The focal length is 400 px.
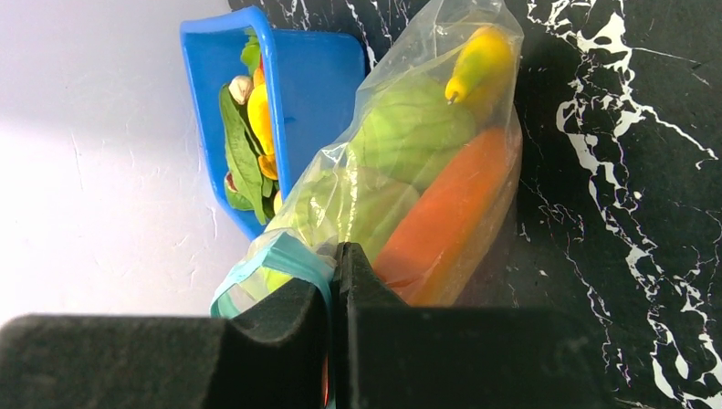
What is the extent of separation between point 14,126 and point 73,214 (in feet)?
0.537

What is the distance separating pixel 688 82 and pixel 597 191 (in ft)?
0.258

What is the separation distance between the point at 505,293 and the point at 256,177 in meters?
0.379

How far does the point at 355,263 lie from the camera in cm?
12.2

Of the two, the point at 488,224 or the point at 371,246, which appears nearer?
the point at 371,246

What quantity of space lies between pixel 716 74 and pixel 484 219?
0.140 m

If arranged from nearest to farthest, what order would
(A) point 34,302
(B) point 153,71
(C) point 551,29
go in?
(C) point 551,29
(A) point 34,302
(B) point 153,71

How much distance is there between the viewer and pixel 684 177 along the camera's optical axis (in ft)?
0.708

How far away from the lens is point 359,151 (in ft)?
0.582

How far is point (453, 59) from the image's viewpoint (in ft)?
0.690

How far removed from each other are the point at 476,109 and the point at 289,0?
0.455 meters

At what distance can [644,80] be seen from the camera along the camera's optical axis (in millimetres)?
220

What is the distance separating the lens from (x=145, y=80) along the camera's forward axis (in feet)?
2.347

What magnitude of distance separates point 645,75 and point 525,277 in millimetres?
174

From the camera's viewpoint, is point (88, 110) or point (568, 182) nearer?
point (568, 182)

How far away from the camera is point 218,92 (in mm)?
674

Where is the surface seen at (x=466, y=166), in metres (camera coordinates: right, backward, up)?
(0.049, -0.185, 0.018)

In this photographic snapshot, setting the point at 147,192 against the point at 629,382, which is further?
the point at 147,192

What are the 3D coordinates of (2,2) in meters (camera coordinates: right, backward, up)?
(-0.582, -0.634, 0.328)

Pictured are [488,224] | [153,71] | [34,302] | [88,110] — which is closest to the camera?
[488,224]

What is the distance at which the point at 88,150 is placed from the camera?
0.660 m

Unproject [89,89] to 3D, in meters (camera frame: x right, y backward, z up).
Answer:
(-0.467, -0.672, 0.197)

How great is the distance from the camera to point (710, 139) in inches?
7.95
